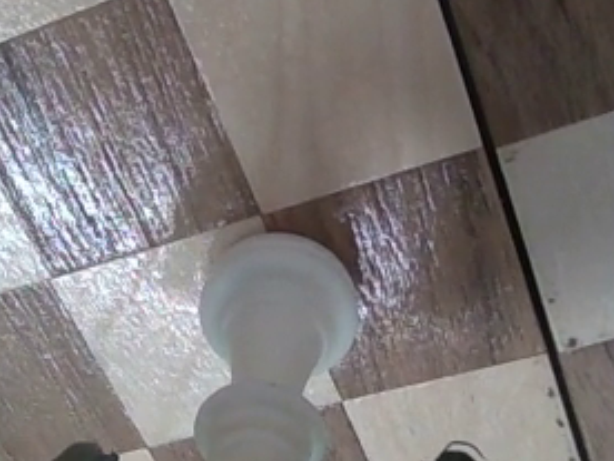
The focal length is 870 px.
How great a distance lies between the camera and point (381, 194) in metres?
0.105

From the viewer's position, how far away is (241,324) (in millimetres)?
104

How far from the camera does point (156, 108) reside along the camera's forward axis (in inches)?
3.98

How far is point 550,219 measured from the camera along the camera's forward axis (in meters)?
0.106

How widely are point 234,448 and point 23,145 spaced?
45 mm

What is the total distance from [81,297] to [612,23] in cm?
7.3

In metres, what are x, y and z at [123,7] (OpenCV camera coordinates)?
(-0.020, -0.025, 0.095)

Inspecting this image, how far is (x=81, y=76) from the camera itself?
0.099 metres

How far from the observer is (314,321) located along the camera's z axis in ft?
0.344

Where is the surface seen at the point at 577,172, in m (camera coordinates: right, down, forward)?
(0.031, -0.007, 0.103)

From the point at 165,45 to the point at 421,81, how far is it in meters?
0.029

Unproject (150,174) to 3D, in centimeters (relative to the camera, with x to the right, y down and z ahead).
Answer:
(-1.9, -0.7, 10.5)

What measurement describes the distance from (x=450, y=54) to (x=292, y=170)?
23 mm

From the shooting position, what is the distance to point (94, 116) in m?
0.102

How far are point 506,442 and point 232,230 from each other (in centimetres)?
4.9

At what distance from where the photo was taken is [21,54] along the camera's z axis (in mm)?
98

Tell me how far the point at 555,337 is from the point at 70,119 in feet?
0.219

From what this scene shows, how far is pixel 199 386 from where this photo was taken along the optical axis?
12.1 cm
